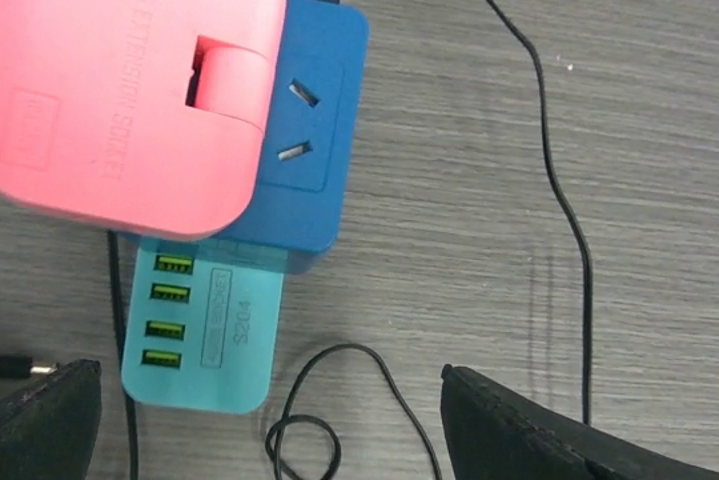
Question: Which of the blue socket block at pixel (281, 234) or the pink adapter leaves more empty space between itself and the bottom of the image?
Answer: the pink adapter

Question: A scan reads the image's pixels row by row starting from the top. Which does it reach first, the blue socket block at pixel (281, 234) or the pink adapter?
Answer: the pink adapter

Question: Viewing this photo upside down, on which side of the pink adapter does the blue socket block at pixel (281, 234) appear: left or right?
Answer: left

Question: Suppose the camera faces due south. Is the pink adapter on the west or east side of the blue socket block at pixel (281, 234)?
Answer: east

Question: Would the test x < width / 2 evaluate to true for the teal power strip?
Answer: yes

